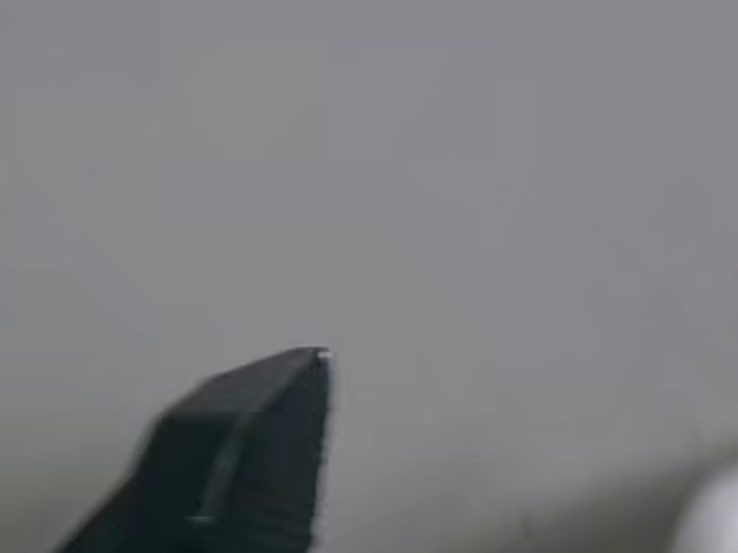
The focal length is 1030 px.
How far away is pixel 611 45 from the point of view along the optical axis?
0.308m

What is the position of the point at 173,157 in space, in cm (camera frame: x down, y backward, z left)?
(-2.6, -23.5, 4.3)

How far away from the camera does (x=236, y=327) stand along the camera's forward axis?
0.198 meters

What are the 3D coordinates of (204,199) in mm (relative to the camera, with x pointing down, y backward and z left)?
(-16, -226, 35)

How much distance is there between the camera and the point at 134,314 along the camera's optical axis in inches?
7.78

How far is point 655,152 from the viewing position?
10.48 inches

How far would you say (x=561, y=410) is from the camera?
0.193 meters

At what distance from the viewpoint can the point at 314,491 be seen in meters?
0.101

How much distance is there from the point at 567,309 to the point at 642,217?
44mm

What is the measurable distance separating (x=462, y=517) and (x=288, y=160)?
0.103 meters

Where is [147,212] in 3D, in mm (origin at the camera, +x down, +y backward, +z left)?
(-13, -220, 45)

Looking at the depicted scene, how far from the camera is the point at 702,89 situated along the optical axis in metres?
0.296

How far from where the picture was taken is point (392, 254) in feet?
0.722

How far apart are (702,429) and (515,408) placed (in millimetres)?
37

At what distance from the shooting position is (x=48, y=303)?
0.197 m

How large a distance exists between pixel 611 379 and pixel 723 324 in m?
0.035

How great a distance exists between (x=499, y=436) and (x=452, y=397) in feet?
0.040
